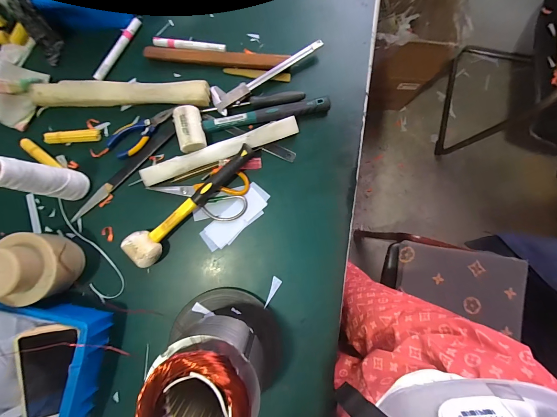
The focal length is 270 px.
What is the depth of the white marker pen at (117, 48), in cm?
52.7
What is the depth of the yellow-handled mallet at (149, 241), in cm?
48.4
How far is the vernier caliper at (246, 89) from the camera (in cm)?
50.5
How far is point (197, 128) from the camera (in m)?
0.469
